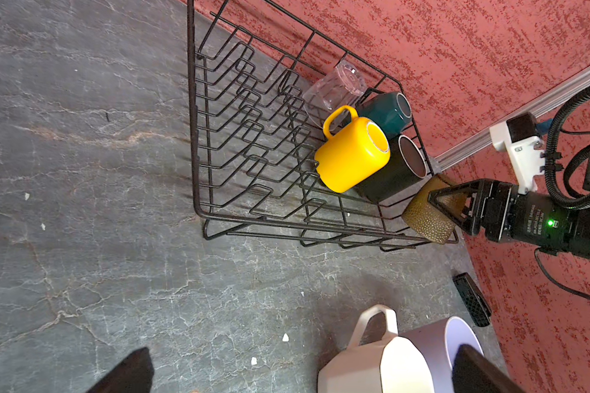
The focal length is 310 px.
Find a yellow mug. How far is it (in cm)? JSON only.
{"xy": [352, 155], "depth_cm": 44.6}
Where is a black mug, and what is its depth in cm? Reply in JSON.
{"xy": [403, 172], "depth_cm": 50.1}
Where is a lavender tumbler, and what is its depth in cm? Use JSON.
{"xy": [439, 339], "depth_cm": 35.6}
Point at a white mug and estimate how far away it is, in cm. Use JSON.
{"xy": [376, 392], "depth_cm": 28.8}
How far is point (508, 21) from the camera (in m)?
0.599
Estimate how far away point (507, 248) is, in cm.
78.6
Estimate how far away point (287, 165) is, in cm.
49.3
